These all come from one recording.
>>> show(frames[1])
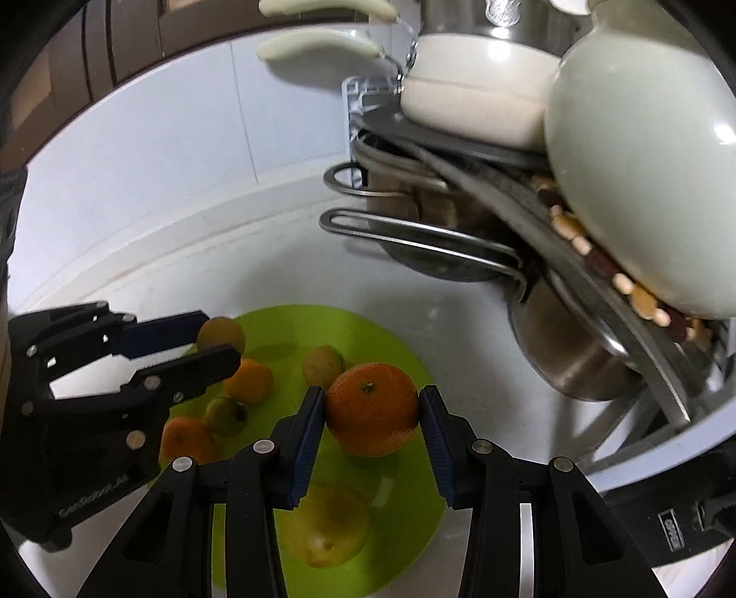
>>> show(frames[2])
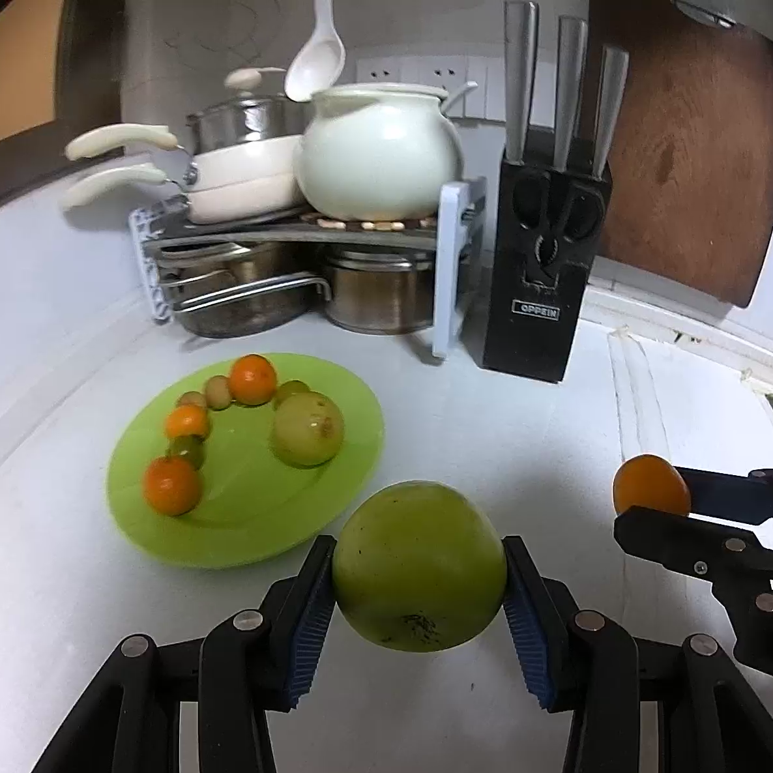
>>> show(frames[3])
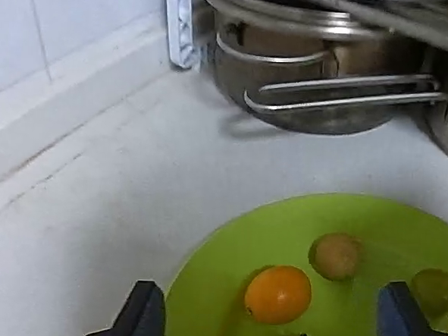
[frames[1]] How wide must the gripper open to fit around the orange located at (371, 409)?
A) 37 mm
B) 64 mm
A) 37 mm
